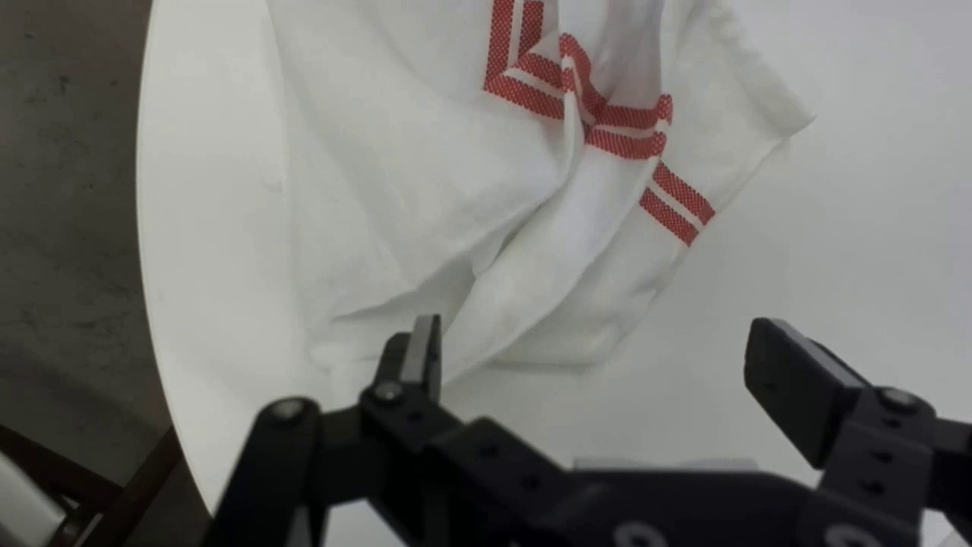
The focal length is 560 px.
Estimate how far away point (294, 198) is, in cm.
26.6
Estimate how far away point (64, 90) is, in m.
0.884
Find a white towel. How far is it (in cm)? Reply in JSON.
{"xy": [494, 210], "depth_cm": 21.6}
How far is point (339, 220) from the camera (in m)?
0.261
